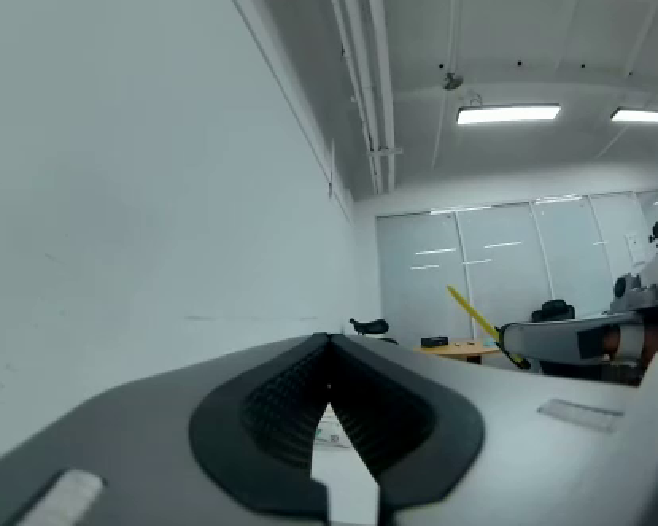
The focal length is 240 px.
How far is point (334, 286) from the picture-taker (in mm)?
1860

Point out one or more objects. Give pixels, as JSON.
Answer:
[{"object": "knife", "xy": [474, 313]}]

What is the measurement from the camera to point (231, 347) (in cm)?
65.9

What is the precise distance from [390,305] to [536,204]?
2.426m

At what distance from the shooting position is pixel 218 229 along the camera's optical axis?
626 mm

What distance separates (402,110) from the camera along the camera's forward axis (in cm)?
262.9

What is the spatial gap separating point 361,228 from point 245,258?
2540mm

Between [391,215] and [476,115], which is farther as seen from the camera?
[391,215]

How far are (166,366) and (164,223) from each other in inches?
11.92

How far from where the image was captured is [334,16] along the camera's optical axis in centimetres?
151.5

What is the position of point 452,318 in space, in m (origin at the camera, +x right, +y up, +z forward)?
(1.443, -0.685, 2.673)

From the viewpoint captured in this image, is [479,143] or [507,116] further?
[479,143]

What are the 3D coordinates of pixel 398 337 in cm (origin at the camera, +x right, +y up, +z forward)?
(81.4, -89.9, 279.0)

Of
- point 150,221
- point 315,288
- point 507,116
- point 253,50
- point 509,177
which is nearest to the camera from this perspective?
point 150,221

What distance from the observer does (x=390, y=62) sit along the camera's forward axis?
82.83 inches

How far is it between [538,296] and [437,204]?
1728mm

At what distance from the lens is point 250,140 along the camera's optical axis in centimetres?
76.7

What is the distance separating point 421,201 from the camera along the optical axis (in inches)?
118.83
